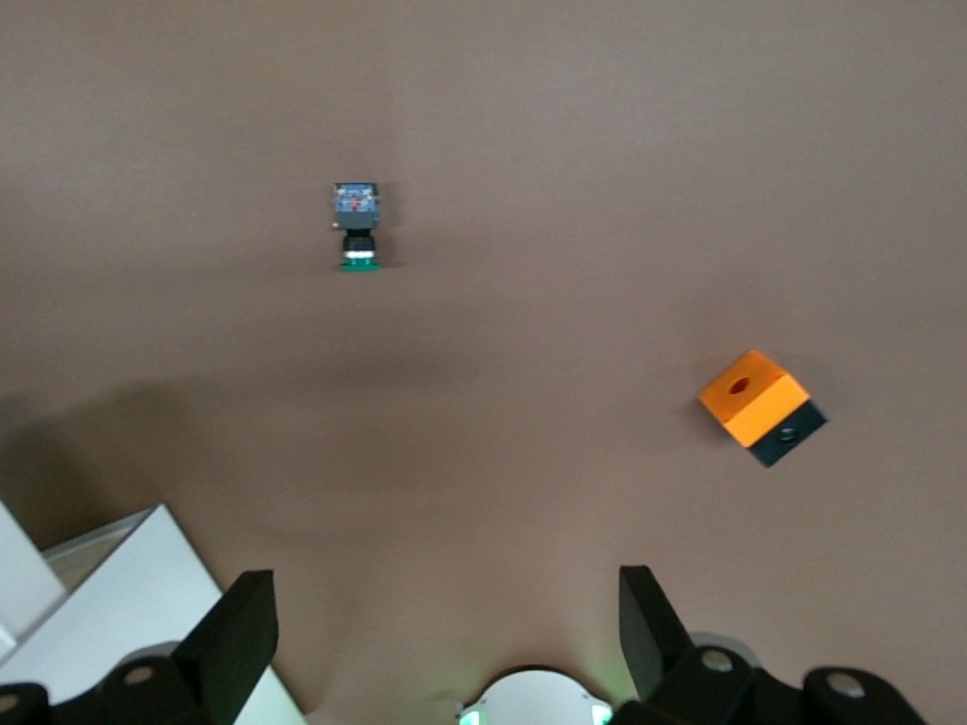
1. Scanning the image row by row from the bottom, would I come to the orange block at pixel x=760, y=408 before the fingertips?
no
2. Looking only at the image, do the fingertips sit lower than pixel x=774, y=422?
yes
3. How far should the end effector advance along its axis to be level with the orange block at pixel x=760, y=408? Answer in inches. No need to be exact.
14 in
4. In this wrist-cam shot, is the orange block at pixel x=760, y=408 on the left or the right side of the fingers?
right
